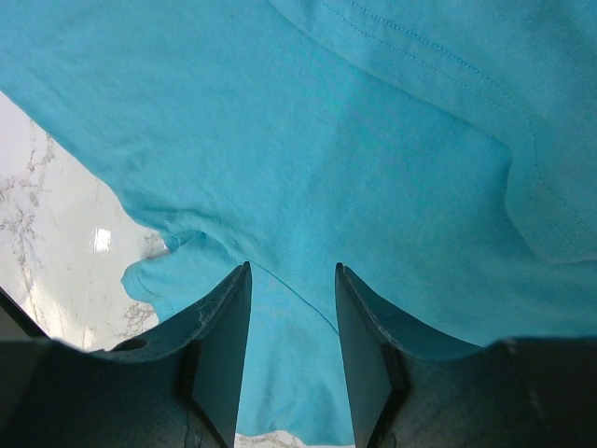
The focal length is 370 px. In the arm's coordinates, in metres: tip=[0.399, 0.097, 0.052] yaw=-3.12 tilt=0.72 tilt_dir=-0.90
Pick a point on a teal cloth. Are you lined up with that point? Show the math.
Teal cloth: pixel (409, 142)
Where the gripper would land if lowered straight down: (330, 244)
Gap right in the picture ≈ 0.035 m
Gap up in the picture ≈ 0.052 m
Picture right, in the arm's axes = (cos(yaw), sin(yaw)) = (cos(-3.12), sin(-3.12)) = (-1.000, -0.022)
Picture up, in the arm's axes = (-sin(yaw), cos(yaw)) = (0.022, -1.000)
Move = gap right · picture right + gap up · picture up = 0.035 · (-1.000, -0.022) + 0.052 · (0.022, -1.000) = (-0.034, -0.053) m
New position = tip + move = (0.399, 0.097) + (-0.034, -0.053) = (0.365, 0.044) m
Length of the move = √((-0.034)² + (-0.053)²) = 0.063 m
Lined up (within 0.02 m)? 0.063 ≥ 0.02, so no
